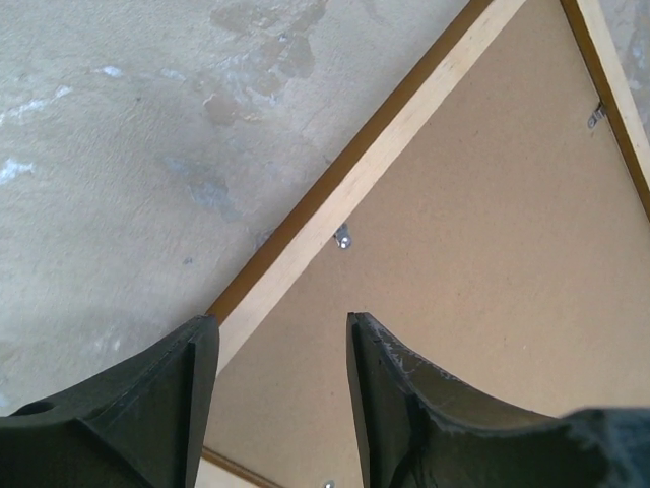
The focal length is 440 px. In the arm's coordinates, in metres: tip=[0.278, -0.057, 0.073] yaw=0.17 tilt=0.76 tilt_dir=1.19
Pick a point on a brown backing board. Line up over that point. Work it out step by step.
Brown backing board: pixel (501, 263)
Going straight down, the gripper lands at: (230, 278)
Offset right in the image ≈ 0.172 m
Offset up in the image ≈ -0.009 m, after correcting for the viewing angle (in raw pixels, the point is above the landing spot)
Image right, in the arm's axes = (cos(yaw), sin(yaw)) = (cos(0.17), sin(0.17)) = (0.986, 0.169)
Image up, in the arm's axes = (-sin(yaw), cos(yaw)) = (-0.169, 0.986)
Move = offset right × image right + offset up × image up = 0.172 × (0.986, 0.169) + (-0.009) × (-0.169, 0.986) = (0.171, 0.020) m
Target = tip + move = (0.278, -0.057) + (0.171, 0.020) = (0.449, -0.037) m
Distance to move = √(0.171² + 0.020²) = 0.172 m
Already lined up (within 0.02 m)? 0.172 ≥ 0.02, so no
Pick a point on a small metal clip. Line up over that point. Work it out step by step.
Small metal clip: pixel (596, 116)
Going straight down, the gripper lands at: (230, 278)
Offset right in the image ≈ 0.245 m
Offset up in the image ≈ 0.084 m
Image right, in the arm's axes = (cos(yaw), sin(yaw)) = (cos(0.17), sin(0.17)) = (0.986, 0.169)
Image up, in the arm's axes = (-sin(yaw), cos(yaw)) = (-0.169, 0.986)
Move = offset right × image right + offset up × image up = 0.245 × (0.986, 0.169) + 0.084 × (-0.169, 0.986) = (0.227, 0.124) m
Target = tip + move = (0.278, -0.057) + (0.227, 0.124) = (0.505, 0.067) m
Distance to move = √(0.227² + 0.124²) = 0.259 m
Already lined up (within 0.02 m)? 0.259 ≥ 0.02, so no
